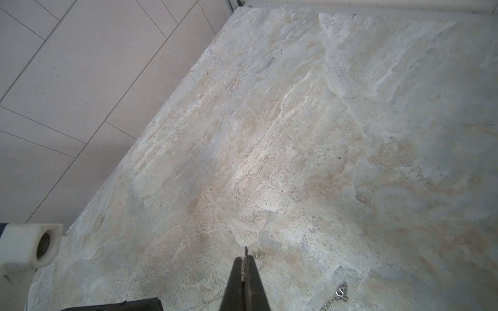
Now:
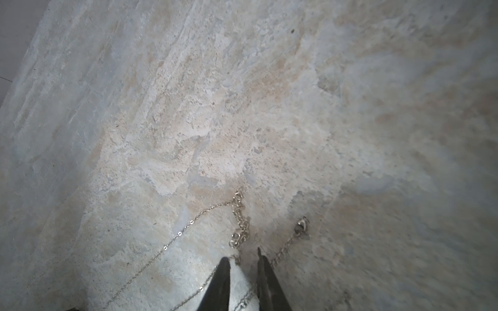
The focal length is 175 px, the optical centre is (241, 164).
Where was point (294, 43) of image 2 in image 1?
[340, 165]
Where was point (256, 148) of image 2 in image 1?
[311, 228]
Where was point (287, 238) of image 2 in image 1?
[330, 297]
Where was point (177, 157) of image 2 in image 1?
[253, 221]
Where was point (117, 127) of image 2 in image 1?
[211, 190]
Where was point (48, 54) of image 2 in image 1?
[166, 128]
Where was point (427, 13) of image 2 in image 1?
[427, 170]
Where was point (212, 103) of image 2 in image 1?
[281, 191]
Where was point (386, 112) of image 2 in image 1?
[401, 226]
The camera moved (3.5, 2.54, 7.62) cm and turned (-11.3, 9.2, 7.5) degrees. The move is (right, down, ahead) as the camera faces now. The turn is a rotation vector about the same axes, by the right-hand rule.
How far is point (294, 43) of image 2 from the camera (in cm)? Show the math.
Same point in image 1: (340, 165)
Lens distortion: small, but non-square pixels can throw off triangulation
Depth ≈ 11.1 cm
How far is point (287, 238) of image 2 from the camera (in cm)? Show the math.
Same point in image 1: (330, 297)
Lens distortion: small, but non-square pixels can throw off triangulation
Depth ≈ 9.7 cm
